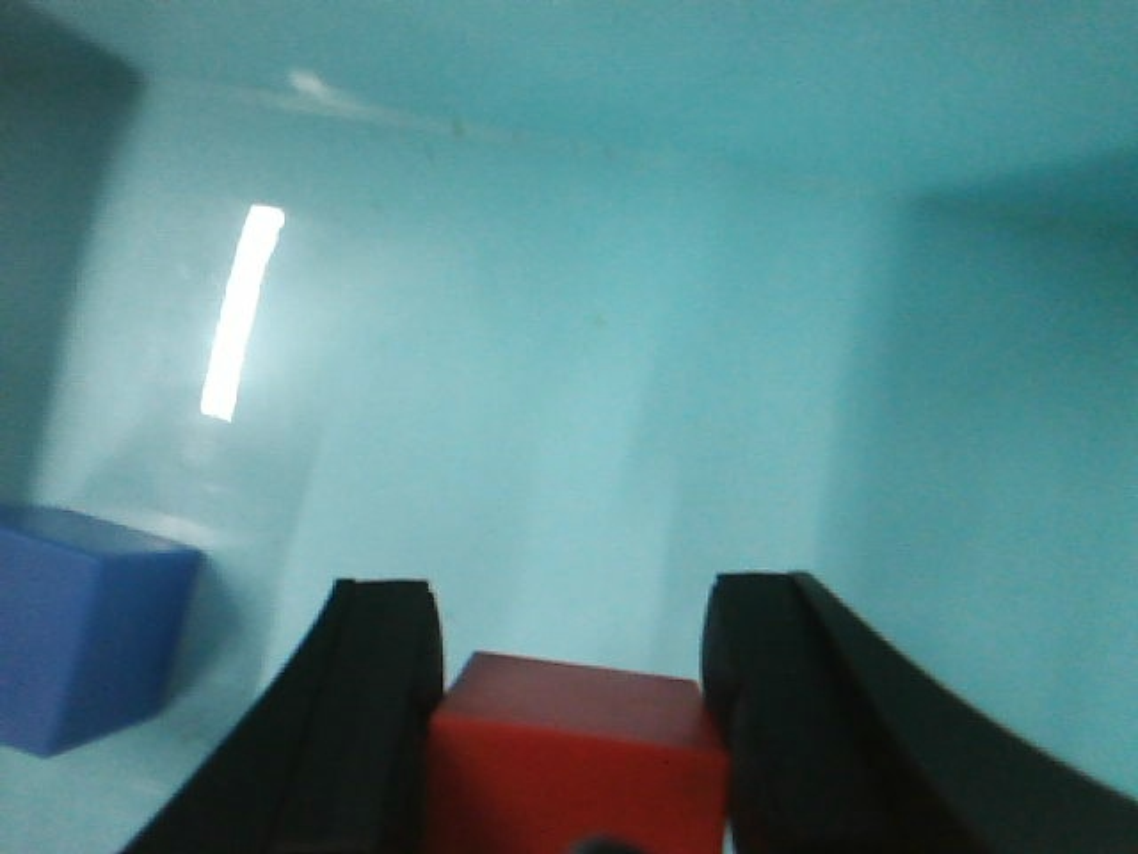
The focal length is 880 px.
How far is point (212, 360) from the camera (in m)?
0.199
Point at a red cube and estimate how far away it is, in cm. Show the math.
Pixel: (580, 755)
Opposite edges: (427, 753), (724, 753)
Size in pixels = 724 − 427 = 297 px
Physical size ≈ 2.9 cm
Distance from the camera = focal length × physical size / size in pixels = 880 × 2.9 / 297 = 8.6 cm
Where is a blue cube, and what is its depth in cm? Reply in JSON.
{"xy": [79, 632], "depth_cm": 15.7}
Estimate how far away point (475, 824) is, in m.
0.086
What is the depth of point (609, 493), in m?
0.189
